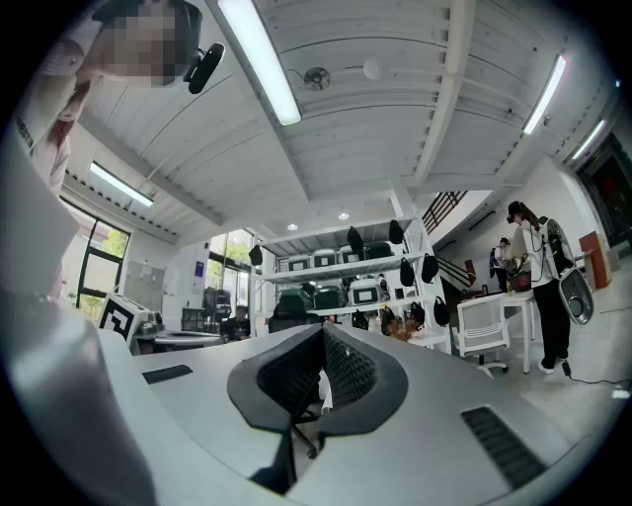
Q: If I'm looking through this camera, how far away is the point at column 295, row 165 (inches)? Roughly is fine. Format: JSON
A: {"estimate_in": 73}
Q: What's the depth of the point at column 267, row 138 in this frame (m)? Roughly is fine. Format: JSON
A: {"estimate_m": 1.48}
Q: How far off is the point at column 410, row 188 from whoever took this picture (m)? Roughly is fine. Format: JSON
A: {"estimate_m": 2.13}
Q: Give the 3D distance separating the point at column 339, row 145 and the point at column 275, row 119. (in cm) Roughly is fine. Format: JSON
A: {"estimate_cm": 85}
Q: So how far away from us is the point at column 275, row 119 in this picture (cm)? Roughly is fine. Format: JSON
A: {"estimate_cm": 125}
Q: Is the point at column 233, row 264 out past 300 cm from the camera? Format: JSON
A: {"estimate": true}
